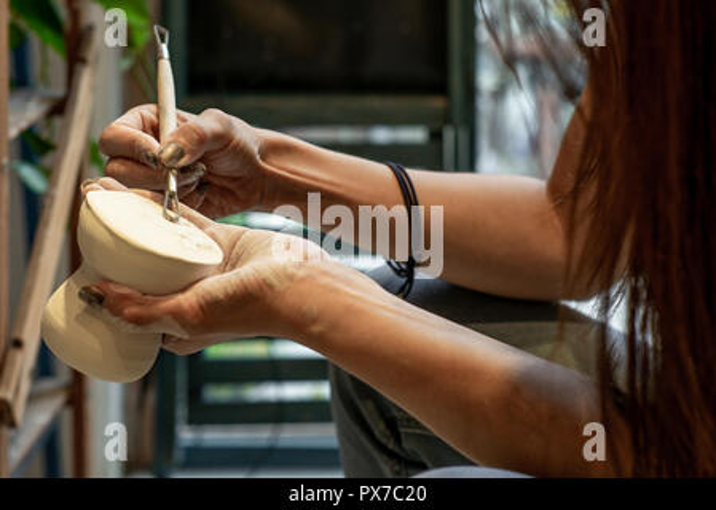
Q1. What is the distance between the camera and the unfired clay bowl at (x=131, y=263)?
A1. The depth is 38.5 in.

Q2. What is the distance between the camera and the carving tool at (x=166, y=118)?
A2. The depth is 41.0 in.

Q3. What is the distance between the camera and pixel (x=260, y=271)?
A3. The depth is 40.4 in.

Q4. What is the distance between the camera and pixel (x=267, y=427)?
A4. The depth is 49.1 in.

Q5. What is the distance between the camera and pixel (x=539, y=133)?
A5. The depth is 47.9 in.

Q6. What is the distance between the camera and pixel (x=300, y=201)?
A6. The depth is 50.5 in.

